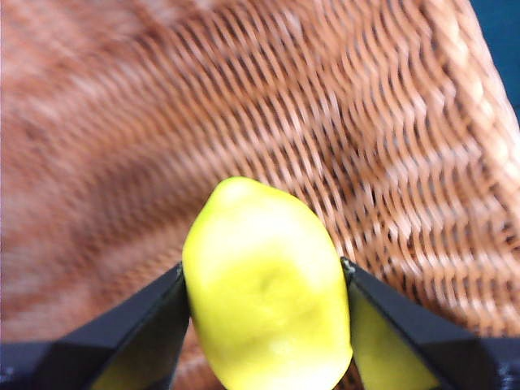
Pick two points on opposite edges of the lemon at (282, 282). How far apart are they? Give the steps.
Actual size ≈ 4.7 cm
Opposite edges: (188, 292), (343, 277)
Apparent size = √((343 − 188)² + (292 − 277)²) = 156 px
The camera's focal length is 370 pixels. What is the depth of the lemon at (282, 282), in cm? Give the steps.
Depth = focal length × actual size ÷ apparent size = 370 × 4.7 ÷ 156 = 11.1 cm
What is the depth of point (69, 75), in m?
0.162
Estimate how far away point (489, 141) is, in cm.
12.3
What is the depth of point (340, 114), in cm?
16.6
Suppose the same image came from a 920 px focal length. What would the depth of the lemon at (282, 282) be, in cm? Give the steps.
Depth = focal length × actual size ÷ apparent size = 920 × 4.7 ÷ 156 = 27.7 cm
